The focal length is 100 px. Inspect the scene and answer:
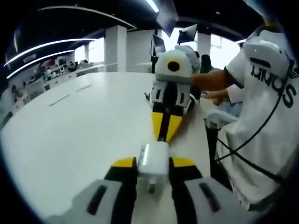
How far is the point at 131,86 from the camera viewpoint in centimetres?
45.5

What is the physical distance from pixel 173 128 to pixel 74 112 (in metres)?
0.30

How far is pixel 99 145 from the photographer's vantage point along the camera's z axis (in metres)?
0.15

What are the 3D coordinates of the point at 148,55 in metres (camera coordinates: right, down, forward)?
(-0.136, -2.905, 4.532)

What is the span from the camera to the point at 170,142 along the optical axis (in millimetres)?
172

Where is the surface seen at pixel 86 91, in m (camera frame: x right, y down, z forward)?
(-0.321, -0.100, 0.409)

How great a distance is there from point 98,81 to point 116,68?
156.86 inches

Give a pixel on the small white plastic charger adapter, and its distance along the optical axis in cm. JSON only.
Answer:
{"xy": [153, 158], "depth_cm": 10.0}

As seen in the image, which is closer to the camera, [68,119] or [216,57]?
[68,119]

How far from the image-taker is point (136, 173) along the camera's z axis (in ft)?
0.28

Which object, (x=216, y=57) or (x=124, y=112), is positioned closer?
(x=124, y=112)

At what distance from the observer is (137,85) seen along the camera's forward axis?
48.9 cm

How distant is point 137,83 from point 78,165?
46.7 centimetres

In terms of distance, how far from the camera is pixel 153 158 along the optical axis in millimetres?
101

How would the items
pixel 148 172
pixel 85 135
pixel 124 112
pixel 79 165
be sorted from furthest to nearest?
pixel 124 112 → pixel 85 135 → pixel 79 165 → pixel 148 172

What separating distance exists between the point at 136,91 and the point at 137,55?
17.129ft

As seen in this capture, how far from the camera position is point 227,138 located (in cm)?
24.6

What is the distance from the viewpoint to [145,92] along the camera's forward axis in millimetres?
365
